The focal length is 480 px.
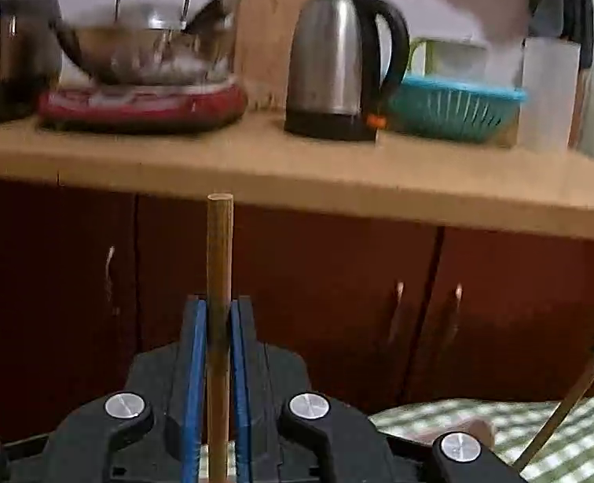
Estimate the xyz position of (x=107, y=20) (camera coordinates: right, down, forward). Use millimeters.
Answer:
(-273, -325, 620)

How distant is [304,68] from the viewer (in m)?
0.690

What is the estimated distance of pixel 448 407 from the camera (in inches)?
19.09

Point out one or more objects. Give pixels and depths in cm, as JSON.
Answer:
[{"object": "desk", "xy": [298, 169], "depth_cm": 53.7}, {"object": "chopstick", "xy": [219, 252], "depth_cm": 11.4}, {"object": "wooden stick", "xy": [219, 370], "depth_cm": 11.9}, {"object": "kettle", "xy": [337, 71], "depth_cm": 67.1}]

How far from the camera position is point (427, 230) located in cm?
53.7

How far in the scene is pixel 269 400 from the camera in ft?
0.284

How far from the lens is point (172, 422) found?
0.077 m

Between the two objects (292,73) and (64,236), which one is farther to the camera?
(292,73)

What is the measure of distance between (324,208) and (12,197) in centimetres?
40.5

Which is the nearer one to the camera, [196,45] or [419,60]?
[196,45]

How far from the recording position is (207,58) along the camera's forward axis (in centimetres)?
74.5

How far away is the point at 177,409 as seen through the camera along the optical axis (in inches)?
3.13

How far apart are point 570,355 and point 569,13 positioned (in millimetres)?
685

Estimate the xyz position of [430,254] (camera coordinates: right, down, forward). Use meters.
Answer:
(0.156, 0.017, 0.548)

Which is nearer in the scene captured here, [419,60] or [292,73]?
[292,73]

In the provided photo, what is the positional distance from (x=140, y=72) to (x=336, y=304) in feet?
1.459

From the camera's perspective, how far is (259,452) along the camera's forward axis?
0.074 meters

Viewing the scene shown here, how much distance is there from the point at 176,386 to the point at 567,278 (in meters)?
0.591
